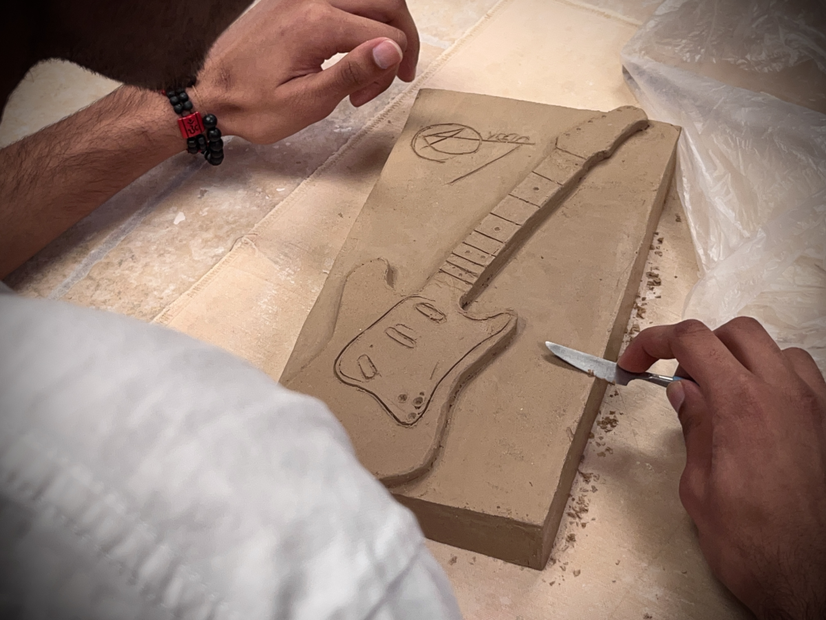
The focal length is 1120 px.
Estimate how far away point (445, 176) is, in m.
0.798
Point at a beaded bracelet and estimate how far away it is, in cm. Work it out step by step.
Pixel: (197, 127)
Edges: (170, 88), (219, 162)
Apparent size = sqrt((219 - 170)^2 + (162 - 88)^2) = 89 px
Physical size: about 6.7 cm
Distance from the camera = focal length * physical size / apparent size = 1120 * 6.7 / 89 = 84.3 cm
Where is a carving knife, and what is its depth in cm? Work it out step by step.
Pixel: (604, 367)
Edges: (545, 346), (679, 380)
Apparent size = sqrt((679 - 545)^2 + (380 - 346)^2) = 138 px
Physical size: about 8.4 cm
Distance from the camera = focal length * physical size / apparent size = 1120 * 8.4 / 138 = 68.2 cm
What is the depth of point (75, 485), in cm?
39.1
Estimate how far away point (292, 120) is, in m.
0.834
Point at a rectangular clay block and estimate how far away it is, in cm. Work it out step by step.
Pixel: (536, 282)
Edges: (496, 556), (523, 103)
Apparent size = sqrt((523 - 496)^2 + (556 - 103)^2) = 454 px
Physical size: about 29.4 cm
Distance from the camera = focal length * physical size / apparent size = 1120 * 29.4 / 454 = 72.5 cm
